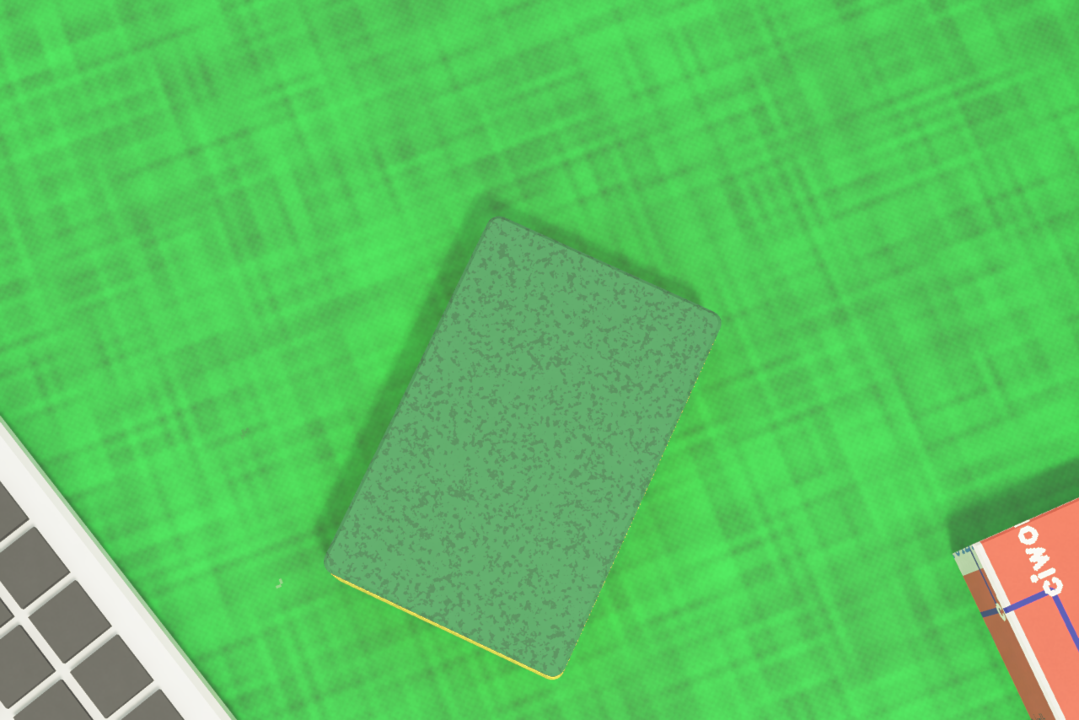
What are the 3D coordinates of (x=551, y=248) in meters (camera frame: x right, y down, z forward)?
(0.003, -0.031, 0.521)

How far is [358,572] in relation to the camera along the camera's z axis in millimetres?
502

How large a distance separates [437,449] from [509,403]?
2.3 centimetres

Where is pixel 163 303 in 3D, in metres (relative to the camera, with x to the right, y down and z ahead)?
(-0.109, -0.017, 0.545)

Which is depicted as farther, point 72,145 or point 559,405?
point 72,145

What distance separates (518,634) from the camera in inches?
19.65

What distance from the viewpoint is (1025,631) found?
501 millimetres

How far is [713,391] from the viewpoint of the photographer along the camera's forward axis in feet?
1.772

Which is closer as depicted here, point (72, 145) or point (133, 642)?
point (133, 642)

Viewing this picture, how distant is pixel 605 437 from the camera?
0.510m

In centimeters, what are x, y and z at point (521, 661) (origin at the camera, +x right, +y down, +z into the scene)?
(-0.5, 8.0, 49.8)

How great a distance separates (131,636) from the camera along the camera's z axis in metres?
0.512

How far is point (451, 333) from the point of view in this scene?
20.30 inches

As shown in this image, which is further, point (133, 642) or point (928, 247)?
point (928, 247)

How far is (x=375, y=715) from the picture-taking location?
522 mm

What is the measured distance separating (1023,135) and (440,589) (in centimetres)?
22.0

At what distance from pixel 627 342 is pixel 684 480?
4.7cm

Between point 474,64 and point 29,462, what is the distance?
17.4 centimetres

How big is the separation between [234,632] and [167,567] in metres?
0.027

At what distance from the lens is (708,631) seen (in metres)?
0.526
